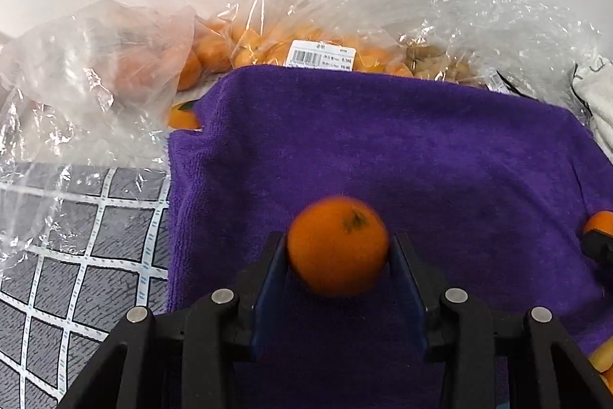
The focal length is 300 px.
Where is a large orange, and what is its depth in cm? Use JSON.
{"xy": [337, 239], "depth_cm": 10.1}
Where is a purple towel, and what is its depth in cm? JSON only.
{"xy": [494, 183], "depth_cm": 19.7}
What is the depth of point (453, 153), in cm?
21.3
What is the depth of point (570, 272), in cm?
14.6
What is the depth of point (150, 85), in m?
0.172
